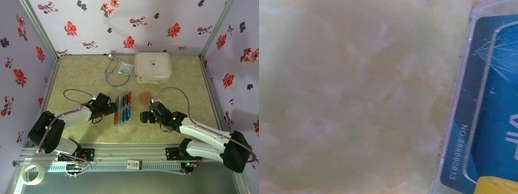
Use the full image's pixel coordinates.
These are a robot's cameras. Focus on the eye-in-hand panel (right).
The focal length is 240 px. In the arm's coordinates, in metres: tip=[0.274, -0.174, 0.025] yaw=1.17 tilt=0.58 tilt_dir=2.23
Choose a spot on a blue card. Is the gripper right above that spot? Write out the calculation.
Blue card: at (513, 123)
Spot straight below the gripper: (348, 164)
Gap right in the image: about 0.060 m
Gap up in the image: about 0.020 m
Image right, in the arm's axes = (cos(yaw), sin(yaw)) = (cos(1.17), sin(1.17)) = (0.390, 0.921)
Image up, in the arm's axes = (-sin(yaw), cos(yaw)) = (-0.921, 0.390)
Move = gap right * image right + gap up * image up = 0.060 * (0.390, 0.921) + 0.020 * (-0.921, 0.390) = (0.005, 0.063) m
New position = tip + move = (0.274, -0.174) + (0.005, 0.063) = (0.279, -0.111) m
Length of the move = sqrt(0.005^2 + 0.063^2) = 0.063 m
Lined up (within 0.02 m)? 0.063 >= 0.02, so no
